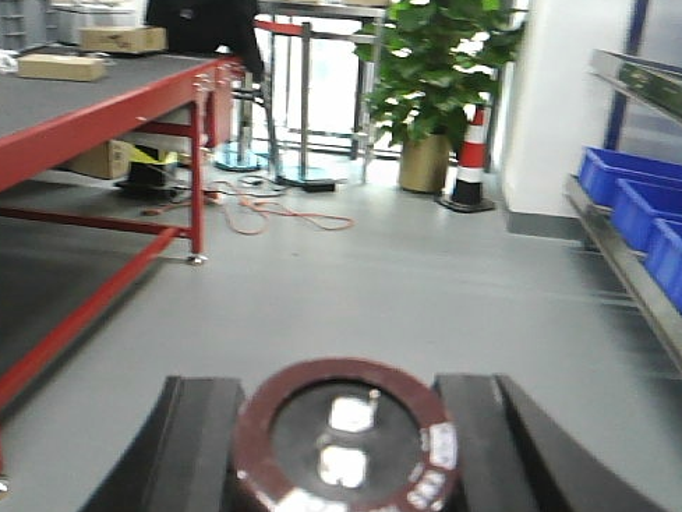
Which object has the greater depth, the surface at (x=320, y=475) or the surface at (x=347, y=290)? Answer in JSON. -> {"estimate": "surface at (x=347, y=290)"}
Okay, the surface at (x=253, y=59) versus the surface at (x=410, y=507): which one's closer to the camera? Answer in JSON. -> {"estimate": "surface at (x=410, y=507)"}
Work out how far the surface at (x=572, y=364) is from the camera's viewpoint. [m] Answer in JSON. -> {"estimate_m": 2.19}
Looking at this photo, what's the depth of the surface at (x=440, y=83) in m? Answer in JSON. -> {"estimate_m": 3.19}
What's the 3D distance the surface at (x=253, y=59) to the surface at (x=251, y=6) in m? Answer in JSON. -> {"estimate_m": 0.22}
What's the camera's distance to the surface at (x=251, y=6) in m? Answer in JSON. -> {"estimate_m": 2.73}
